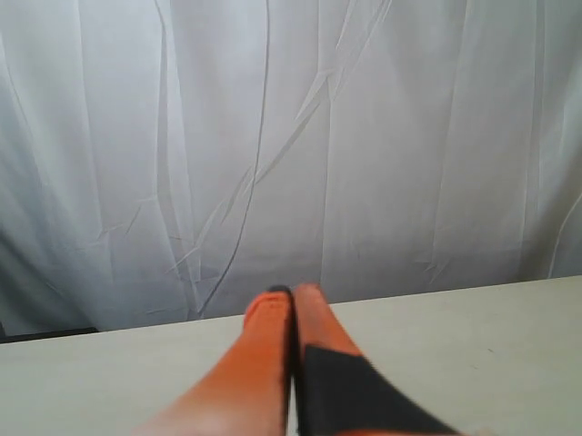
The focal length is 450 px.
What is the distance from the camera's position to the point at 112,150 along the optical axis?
0.73 metres

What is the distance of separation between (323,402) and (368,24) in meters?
0.75

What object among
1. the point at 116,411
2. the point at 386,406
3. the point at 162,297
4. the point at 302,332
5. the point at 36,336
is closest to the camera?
the point at 386,406

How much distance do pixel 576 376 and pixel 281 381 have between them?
0.74 meters

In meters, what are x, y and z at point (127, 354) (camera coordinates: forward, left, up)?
(0.636, 0.228, -0.221)

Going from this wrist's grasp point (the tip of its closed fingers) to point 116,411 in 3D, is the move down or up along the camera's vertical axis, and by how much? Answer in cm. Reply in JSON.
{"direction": "down", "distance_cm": 22.0}

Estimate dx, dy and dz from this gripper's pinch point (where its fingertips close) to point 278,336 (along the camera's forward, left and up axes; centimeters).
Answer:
(-3.1, 0.4, 0.5)

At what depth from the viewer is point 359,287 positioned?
37.44 inches

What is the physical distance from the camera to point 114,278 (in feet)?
2.70

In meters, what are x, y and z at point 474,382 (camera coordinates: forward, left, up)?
(0.619, -0.253, -0.254)

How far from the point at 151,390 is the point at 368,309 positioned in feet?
1.27

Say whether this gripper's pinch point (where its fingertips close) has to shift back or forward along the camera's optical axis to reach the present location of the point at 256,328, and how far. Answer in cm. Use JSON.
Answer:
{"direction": "back", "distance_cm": 2.8}

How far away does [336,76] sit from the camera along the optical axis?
764mm

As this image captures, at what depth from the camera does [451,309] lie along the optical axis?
0.81 m

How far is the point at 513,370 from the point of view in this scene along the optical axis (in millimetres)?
650

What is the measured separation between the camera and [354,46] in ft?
2.46

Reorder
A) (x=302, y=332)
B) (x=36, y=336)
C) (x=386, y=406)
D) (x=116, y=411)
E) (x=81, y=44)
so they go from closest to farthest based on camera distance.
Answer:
(x=386, y=406)
(x=302, y=332)
(x=116, y=411)
(x=81, y=44)
(x=36, y=336)

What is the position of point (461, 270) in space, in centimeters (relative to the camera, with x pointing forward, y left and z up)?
(100.0, -38.2, -16.1)

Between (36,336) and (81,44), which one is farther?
(36,336)

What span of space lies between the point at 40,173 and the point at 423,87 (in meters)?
0.67

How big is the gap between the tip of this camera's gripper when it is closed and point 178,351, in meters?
0.59

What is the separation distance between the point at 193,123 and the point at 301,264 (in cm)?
35.1

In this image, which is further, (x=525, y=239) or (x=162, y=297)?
(x=525, y=239)

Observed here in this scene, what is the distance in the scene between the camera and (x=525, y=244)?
1008 millimetres

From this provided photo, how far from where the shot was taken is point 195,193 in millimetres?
793

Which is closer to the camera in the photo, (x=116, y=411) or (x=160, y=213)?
(x=116, y=411)

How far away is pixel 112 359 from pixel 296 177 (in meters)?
0.42
